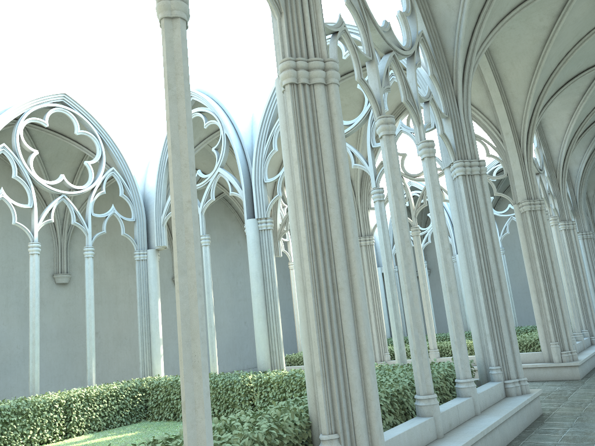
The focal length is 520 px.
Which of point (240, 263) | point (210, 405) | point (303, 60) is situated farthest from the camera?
point (240, 263)

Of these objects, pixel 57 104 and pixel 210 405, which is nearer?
pixel 210 405

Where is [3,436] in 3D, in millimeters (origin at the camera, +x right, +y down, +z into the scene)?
(-5033, 3662, 8812)

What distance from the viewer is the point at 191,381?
10.1 feet

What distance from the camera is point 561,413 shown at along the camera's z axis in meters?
7.83

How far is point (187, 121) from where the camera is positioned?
3.42 metres

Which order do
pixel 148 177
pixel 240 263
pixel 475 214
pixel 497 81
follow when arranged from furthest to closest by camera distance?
pixel 240 263 → pixel 148 177 → pixel 497 81 → pixel 475 214

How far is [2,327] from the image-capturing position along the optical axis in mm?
14151

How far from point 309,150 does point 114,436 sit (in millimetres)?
7585

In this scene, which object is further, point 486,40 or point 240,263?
point 240,263

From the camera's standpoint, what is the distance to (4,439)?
8956 millimetres

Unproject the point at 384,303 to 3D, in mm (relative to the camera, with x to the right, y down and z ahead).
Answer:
(3866, 3582, 22933)

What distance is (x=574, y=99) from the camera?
14899mm

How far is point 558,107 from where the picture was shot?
1522cm

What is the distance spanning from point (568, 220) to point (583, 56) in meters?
5.32

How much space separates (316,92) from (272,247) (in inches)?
256

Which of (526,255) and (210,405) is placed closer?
(210,405)

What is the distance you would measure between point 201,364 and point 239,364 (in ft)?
61.8

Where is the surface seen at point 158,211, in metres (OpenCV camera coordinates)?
(-3.53, -0.30, 13.12)

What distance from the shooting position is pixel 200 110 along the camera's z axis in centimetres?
1261

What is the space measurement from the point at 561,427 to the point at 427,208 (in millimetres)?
20173

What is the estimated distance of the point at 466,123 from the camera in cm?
869

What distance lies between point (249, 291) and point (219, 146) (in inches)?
450
